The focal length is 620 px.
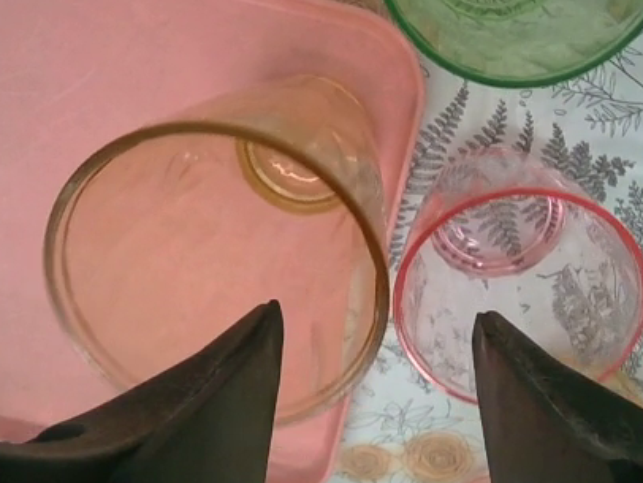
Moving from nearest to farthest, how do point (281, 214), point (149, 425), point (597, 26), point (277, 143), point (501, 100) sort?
point (149, 425)
point (277, 143)
point (597, 26)
point (501, 100)
point (281, 214)

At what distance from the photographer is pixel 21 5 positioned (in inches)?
10.72

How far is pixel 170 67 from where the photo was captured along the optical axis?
273 mm

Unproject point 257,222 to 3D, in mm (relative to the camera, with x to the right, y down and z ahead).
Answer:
(-28, -8, 282)

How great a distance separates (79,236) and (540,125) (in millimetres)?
192

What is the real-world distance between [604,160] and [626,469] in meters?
0.24

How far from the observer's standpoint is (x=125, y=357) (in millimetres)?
169

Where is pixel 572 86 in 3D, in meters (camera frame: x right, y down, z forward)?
(0.105, -0.065, 0.252)

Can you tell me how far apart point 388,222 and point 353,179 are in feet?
0.43

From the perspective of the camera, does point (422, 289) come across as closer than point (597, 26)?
No

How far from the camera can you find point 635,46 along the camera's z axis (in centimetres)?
24.2

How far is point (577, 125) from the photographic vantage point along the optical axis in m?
0.26

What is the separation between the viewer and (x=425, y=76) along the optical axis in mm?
261

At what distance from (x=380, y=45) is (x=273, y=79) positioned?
0.05 metres

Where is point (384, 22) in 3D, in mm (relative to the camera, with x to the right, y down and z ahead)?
(25, -86, 244)

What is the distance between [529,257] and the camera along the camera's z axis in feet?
0.94

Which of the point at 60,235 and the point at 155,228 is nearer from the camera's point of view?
the point at 60,235

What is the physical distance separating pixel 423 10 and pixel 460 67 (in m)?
0.02

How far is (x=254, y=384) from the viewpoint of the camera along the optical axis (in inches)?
4.61

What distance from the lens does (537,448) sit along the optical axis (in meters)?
0.08

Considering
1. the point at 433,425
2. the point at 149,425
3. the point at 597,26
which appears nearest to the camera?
the point at 149,425

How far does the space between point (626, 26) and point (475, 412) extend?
0.22 metres

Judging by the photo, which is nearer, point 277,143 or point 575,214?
point 277,143
